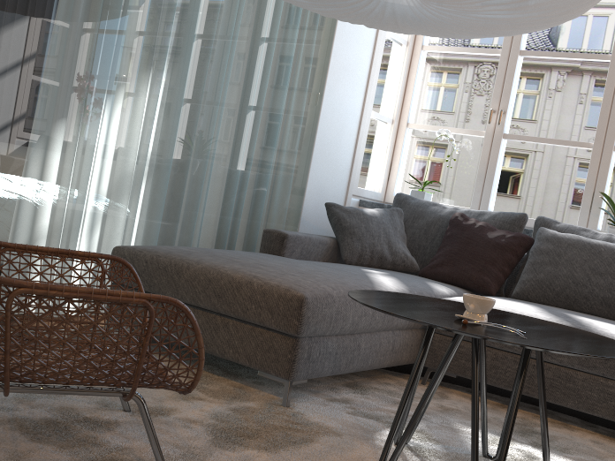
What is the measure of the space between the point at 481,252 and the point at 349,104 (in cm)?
133

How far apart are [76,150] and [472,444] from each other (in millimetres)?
1999

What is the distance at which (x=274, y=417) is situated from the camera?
98.8 inches

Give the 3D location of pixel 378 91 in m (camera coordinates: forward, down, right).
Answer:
(64.05, -11.38, 5.84)

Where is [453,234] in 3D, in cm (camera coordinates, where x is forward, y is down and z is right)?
(420, 2, 79)

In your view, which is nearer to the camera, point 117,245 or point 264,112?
point 117,245

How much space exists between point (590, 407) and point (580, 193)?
5941 centimetres

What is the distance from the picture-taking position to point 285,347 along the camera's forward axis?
269cm

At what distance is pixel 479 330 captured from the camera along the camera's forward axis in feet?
6.35

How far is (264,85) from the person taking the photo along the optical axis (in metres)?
4.10

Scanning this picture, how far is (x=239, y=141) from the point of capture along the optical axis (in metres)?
4.01

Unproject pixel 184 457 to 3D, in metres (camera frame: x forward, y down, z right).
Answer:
(2.00, 0.58, -0.31)

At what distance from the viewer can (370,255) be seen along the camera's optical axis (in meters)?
4.16

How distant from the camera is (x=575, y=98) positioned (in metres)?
59.7

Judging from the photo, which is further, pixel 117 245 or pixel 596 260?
pixel 596 260

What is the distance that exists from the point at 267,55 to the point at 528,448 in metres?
2.38

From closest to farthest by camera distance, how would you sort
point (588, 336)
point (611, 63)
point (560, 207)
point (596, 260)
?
point (588, 336), point (596, 260), point (611, 63), point (560, 207)

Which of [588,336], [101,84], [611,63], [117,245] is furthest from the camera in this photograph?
[611,63]

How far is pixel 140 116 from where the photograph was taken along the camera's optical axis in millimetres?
3445

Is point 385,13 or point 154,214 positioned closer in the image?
point 385,13

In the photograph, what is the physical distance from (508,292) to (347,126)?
1.43 metres

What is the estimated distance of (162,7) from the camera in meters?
3.44

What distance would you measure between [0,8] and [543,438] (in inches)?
91.4
